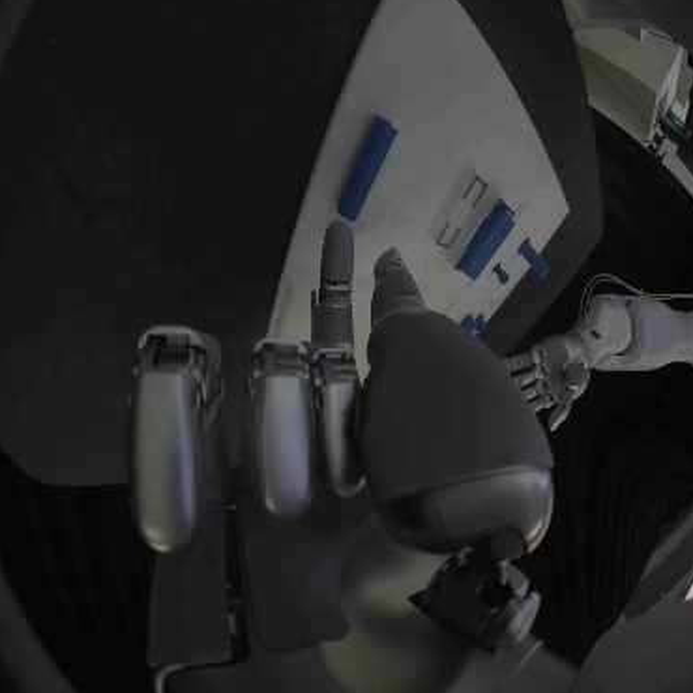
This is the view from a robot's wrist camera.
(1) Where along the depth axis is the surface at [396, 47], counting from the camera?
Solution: The surface at [396, 47] sits about 3.6 in away.
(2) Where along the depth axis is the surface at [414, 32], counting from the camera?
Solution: The surface at [414, 32] sits about 3.4 in away.
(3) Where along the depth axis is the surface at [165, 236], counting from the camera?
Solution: The surface at [165, 236] sits about 4.7 in away.
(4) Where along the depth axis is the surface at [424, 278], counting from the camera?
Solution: The surface at [424, 278] sits about 9.3 in away.
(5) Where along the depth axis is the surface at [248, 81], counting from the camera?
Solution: The surface at [248, 81] sits about 3.4 in away.
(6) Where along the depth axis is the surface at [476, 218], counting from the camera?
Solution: The surface at [476, 218] sits about 7.5 in away.
